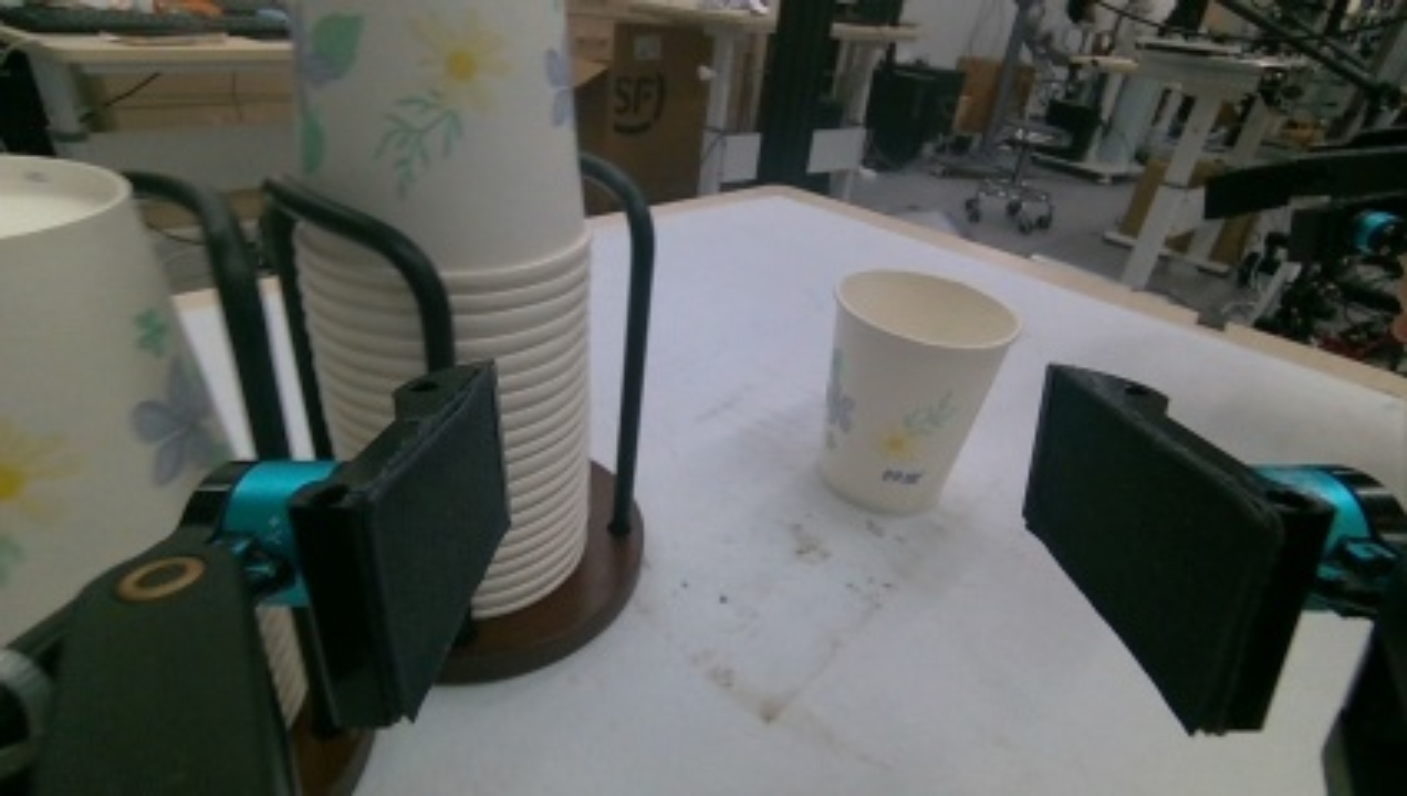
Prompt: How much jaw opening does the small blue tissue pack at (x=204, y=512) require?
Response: not in frame

